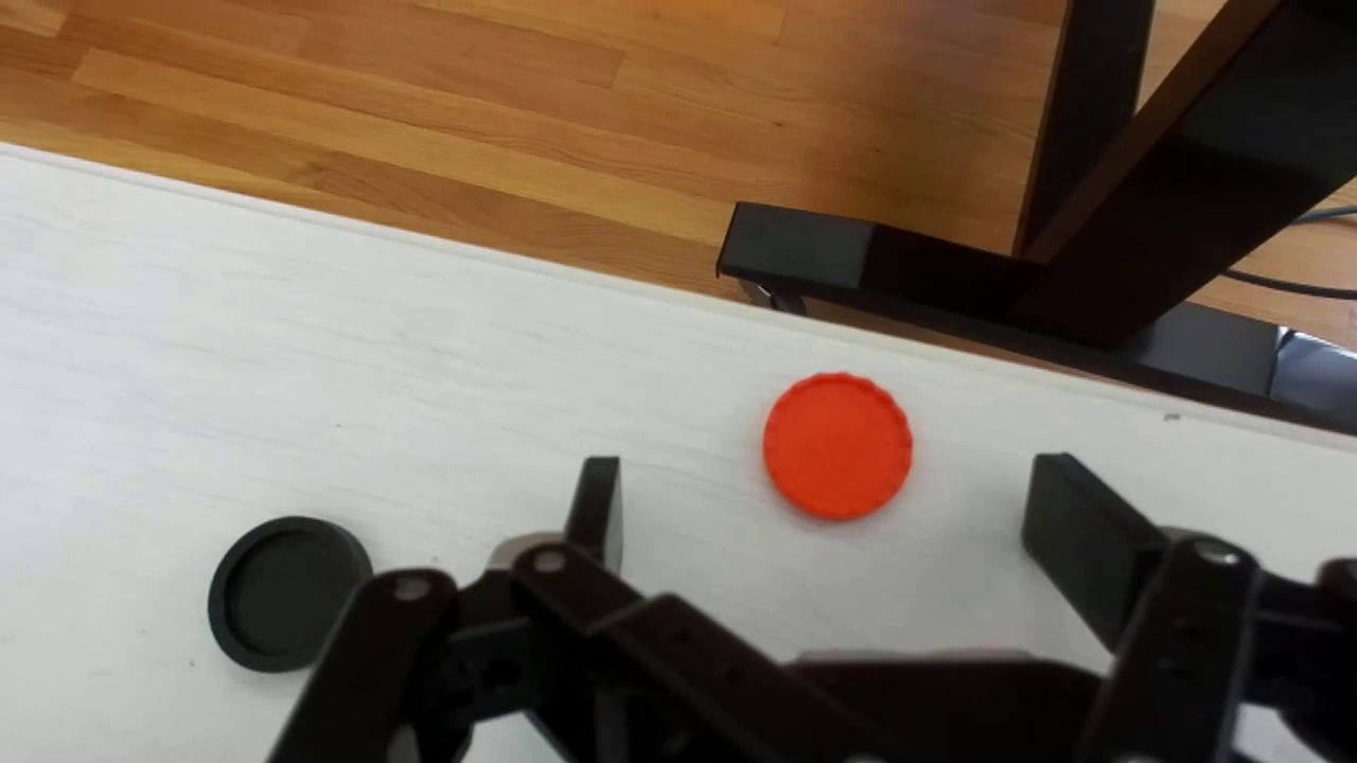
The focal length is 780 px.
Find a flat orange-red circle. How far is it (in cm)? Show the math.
Pixel: (836, 446)
Endpoints: (761, 447), (913, 447)
Size in the image = 913 - 761 = 152 px
True size: about 3.2 cm
Distance = focal length * true size / size in the image = 780 * 3.2 / 152 = 16.4 cm
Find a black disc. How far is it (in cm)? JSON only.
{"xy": [286, 593], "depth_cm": 16.0}
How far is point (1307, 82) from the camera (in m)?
0.384
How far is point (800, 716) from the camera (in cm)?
7.6
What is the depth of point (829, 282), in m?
0.703
